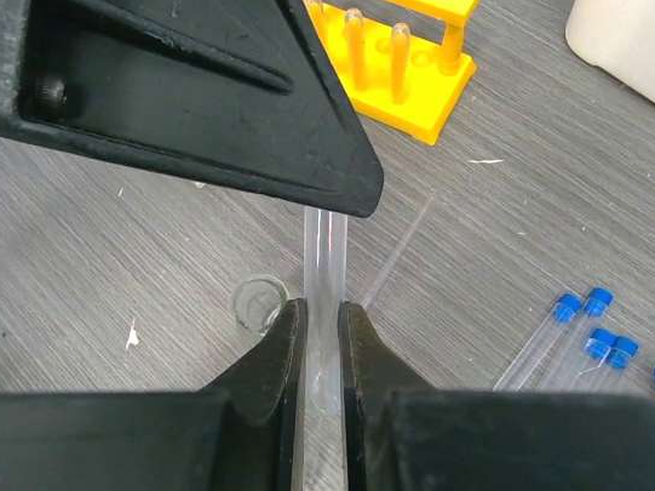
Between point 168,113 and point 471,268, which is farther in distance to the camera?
point 471,268

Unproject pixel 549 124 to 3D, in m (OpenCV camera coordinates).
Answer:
(0.168, -0.092, 0.358)

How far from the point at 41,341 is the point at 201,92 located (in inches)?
13.40

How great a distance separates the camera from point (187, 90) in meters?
0.095

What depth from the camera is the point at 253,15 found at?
0.321 feet

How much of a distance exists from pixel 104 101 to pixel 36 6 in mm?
18

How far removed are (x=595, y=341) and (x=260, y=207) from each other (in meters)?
0.249

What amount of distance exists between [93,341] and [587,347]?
345 millimetres

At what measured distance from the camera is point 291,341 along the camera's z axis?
107mm

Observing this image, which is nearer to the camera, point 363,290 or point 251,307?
point 251,307

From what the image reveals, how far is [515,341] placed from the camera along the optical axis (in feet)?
1.022

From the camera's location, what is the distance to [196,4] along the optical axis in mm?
93

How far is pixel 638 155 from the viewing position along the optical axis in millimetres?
341

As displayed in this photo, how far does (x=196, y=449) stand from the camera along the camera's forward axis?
1.42 inches

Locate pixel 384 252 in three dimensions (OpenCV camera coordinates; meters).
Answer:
(0.041, 0.005, 0.344)

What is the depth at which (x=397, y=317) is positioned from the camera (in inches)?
12.89

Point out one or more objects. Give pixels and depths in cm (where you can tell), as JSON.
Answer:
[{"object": "clear tube", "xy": [323, 247]}, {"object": "yellow rack", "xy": [420, 108], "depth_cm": 36.1}]

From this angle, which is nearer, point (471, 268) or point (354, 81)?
point (471, 268)
